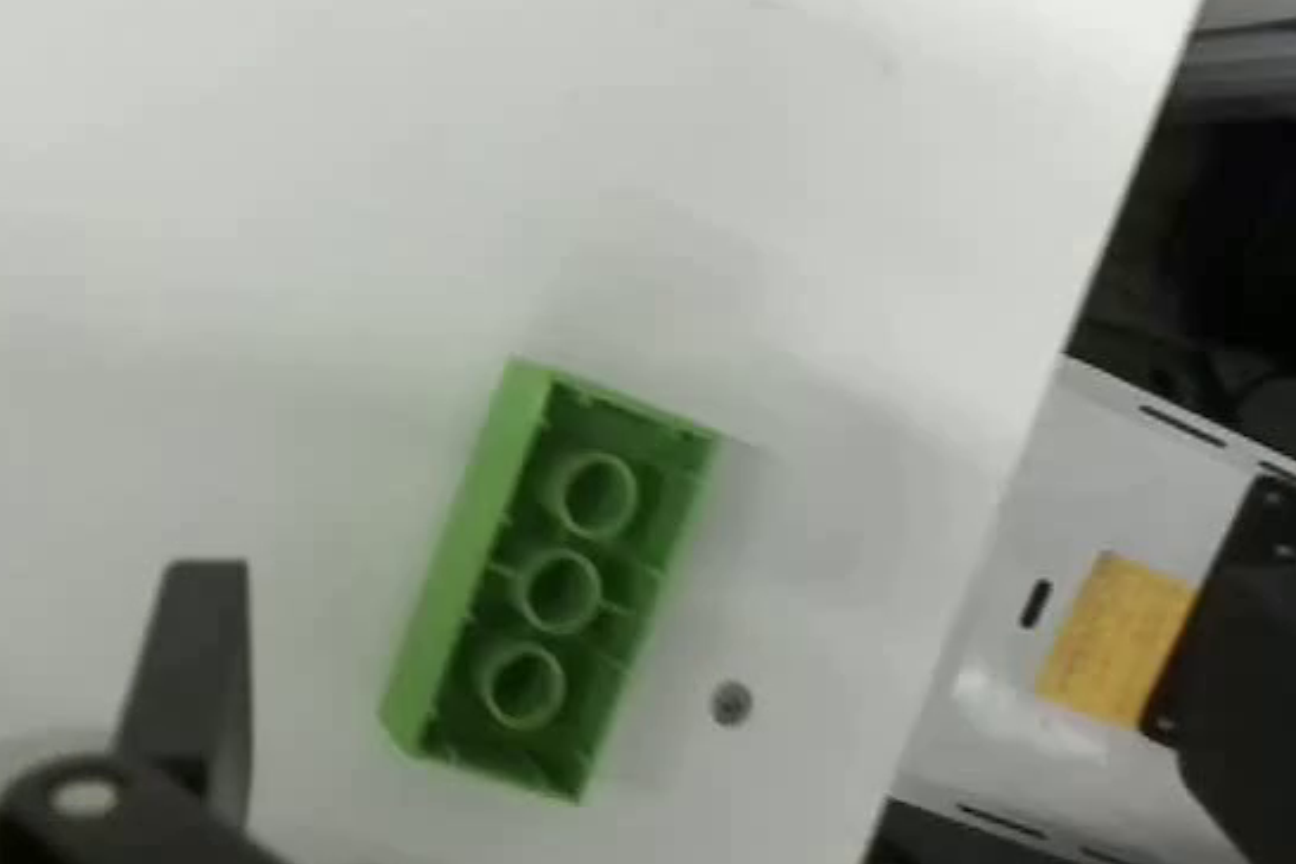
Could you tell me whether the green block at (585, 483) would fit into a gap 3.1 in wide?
yep
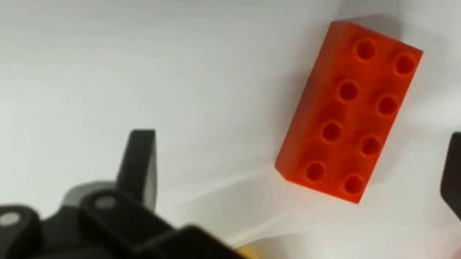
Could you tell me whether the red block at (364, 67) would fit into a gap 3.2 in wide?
yep
